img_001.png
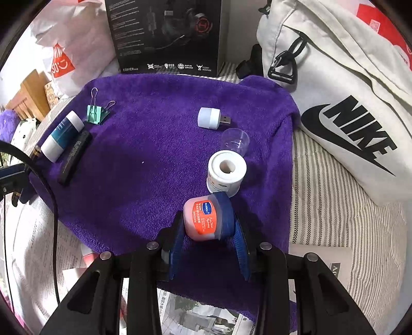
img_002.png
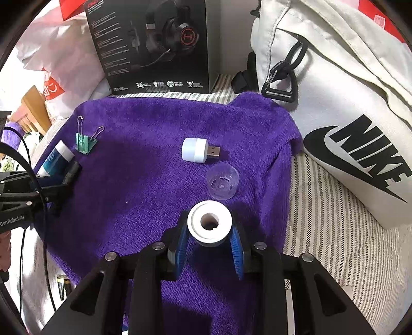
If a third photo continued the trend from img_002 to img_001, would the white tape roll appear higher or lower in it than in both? higher
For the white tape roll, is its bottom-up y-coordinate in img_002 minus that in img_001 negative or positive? negative
